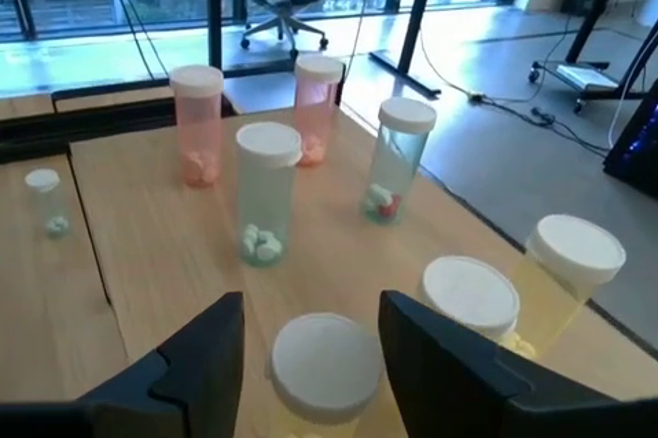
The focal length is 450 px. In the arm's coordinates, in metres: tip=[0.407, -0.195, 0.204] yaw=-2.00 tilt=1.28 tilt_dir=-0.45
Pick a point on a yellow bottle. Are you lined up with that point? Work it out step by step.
Yellow bottle: pixel (324, 383)
Spot straight below the gripper: (317, 315)
Offset right in the picture ≈ 0.000 m
Offset up in the picture ≈ -0.019 m
Picture right, in the arm's axes = (cos(yaw), sin(yaw)) = (cos(-2.00), sin(-2.00)) = (-0.416, -0.909)
Picture up, in the arm's axes = (-sin(yaw), cos(yaw)) = (0.909, -0.416)
Move = offset right × picture right + offset up × picture up = 0.000 × (-0.416, -0.909) + (-0.019) × (0.909, -0.416) = (-0.017, 0.008) m
Goal = tip + move = (0.407, -0.195) + (-0.017, 0.008) = (0.390, -0.187) m
Distance to move = √((-0.017)² + 0.008²) = 0.019 m
Lined up (within 0.02 m)? 0.019 < 0.02, so yes
